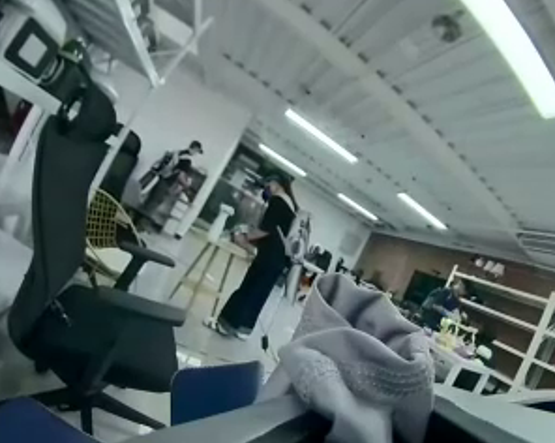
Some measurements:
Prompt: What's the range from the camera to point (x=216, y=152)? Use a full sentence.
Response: The range from the camera to point (x=216, y=152) is 493cm.

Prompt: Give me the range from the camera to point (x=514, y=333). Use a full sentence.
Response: Measured from the camera, point (x=514, y=333) is 293cm away.

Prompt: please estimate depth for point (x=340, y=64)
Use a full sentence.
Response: In this image, the depth of point (x=340, y=64) is roughly 261cm.

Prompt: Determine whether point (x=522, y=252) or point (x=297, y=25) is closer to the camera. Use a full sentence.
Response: Out of point (x=522, y=252) and point (x=297, y=25), closest to the camera is point (x=297, y=25).

